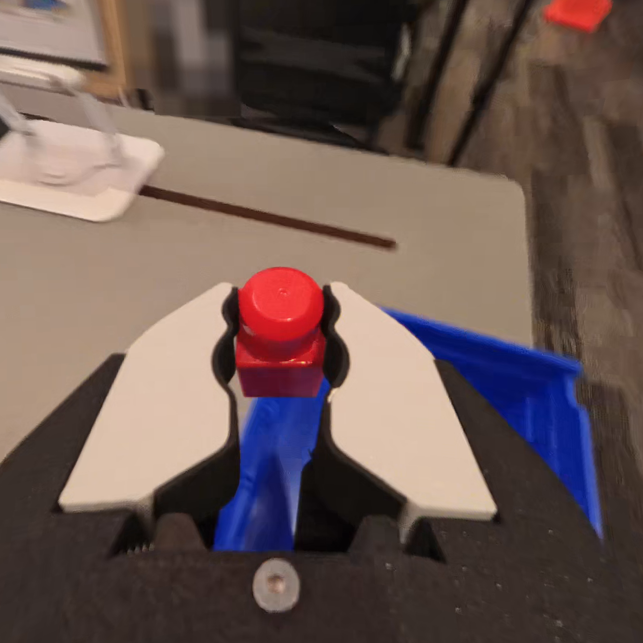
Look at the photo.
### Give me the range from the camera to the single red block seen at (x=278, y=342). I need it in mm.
Roughly 120 millimeters

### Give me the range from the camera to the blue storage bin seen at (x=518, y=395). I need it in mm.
Roughly 345 millimeters

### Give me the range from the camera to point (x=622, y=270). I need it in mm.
Roughly 1531 millimeters

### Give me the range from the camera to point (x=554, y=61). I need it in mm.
Roughly 2351 millimeters

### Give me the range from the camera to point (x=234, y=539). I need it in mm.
Roughly 241 millimeters

